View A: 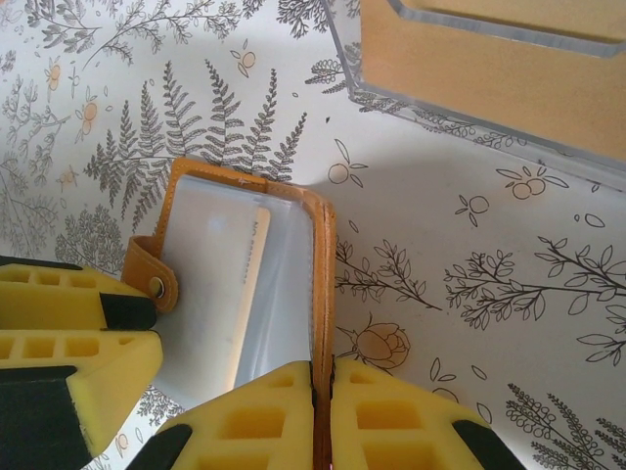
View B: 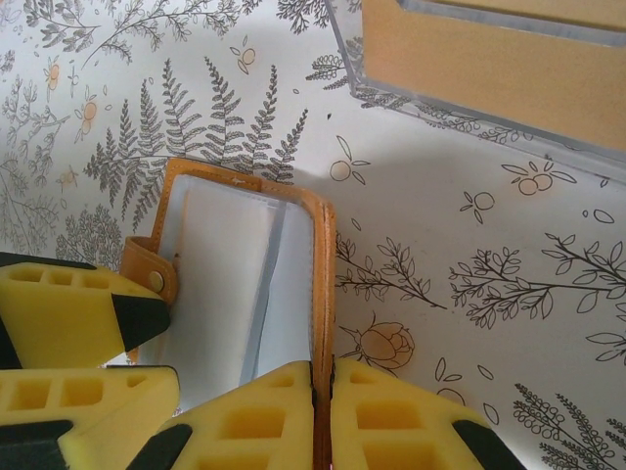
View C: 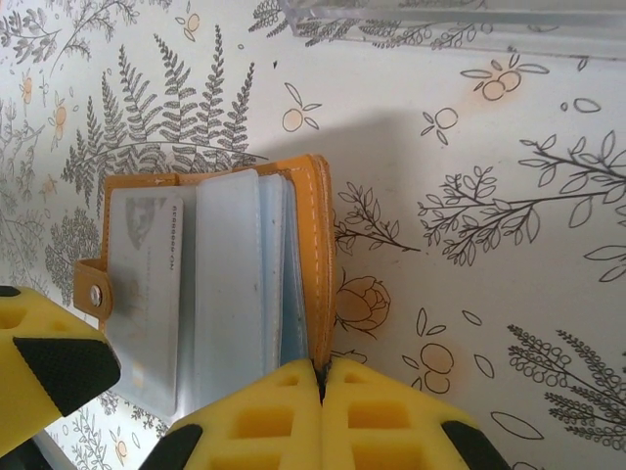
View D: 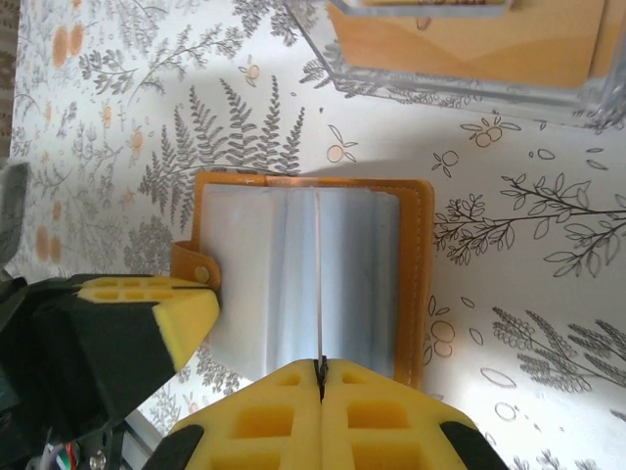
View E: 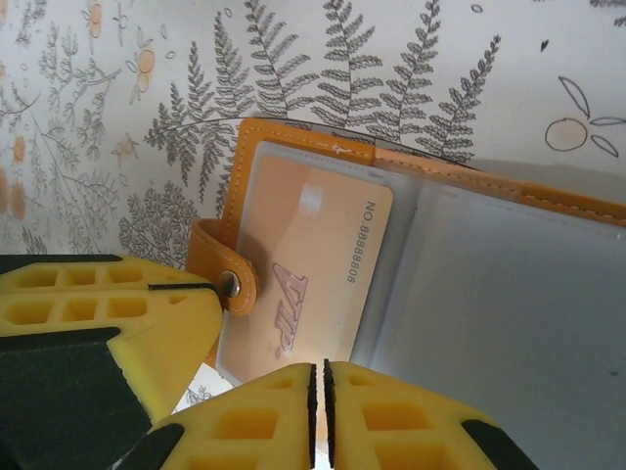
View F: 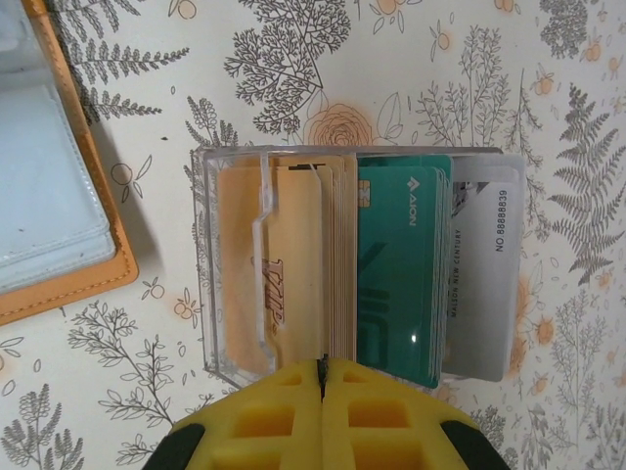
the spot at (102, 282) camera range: 14.7 centimetres
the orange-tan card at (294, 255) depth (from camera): 14.7 centimetres
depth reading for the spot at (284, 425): 7.2 centimetres
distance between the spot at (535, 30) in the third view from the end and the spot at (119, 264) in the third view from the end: 30.0 centimetres
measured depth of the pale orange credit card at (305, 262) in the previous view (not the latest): 12.4 centimetres
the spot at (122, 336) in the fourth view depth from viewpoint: 16.4 centimetres
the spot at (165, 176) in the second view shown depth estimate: 18.8 centimetres
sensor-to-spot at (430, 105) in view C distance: 10.4 centimetres
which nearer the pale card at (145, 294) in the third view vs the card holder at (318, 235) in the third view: the card holder
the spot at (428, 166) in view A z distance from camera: 13.0 centimetres
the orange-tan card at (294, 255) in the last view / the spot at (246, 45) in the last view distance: 9.8 centimetres
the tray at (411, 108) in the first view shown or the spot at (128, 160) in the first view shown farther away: the spot at (128, 160) in the first view shown
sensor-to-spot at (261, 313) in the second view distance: 13.6 centimetres
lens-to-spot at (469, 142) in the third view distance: 9.8 centimetres
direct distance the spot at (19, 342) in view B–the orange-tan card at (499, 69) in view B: 18.7 centimetres
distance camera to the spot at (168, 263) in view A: 17.0 centimetres
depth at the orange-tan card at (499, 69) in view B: 9.8 centimetres
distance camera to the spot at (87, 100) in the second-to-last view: 21.9 centimetres
